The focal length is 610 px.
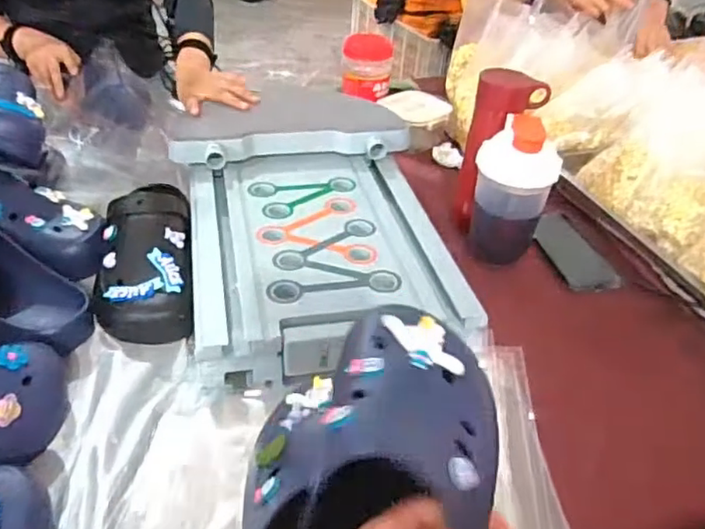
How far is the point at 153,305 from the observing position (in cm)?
66.4

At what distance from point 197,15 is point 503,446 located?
92.2cm

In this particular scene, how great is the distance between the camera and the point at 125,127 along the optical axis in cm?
100.2

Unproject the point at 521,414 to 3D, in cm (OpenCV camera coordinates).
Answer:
(17.3, 15.3, 62.8)

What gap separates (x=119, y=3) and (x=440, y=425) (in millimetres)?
1183

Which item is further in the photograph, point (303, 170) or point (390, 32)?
point (390, 32)

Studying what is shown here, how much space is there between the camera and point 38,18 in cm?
118.6

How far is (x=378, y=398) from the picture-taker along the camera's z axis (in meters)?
0.40

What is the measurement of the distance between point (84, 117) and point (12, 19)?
36.5cm

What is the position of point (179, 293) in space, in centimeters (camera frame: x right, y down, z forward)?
(-18.8, 3.2, 66.5)

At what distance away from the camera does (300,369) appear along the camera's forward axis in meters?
0.62

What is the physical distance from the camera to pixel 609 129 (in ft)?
3.39

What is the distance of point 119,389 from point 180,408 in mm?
75

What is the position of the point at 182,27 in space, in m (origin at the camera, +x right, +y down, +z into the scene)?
(-0.310, -0.430, 1.109)

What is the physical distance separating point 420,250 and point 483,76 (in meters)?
0.24

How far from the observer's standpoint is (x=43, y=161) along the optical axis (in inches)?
34.10

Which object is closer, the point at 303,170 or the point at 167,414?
the point at 167,414

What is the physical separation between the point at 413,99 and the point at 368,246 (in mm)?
464

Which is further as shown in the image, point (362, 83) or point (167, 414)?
point (362, 83)

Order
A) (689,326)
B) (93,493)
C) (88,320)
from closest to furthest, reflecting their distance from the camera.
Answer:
(93,493) < (88,320) < (689,326)

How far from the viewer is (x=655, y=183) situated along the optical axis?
2.843ft

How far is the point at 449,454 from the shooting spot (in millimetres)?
368

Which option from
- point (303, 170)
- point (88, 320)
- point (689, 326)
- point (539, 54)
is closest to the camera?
point (88, 320)
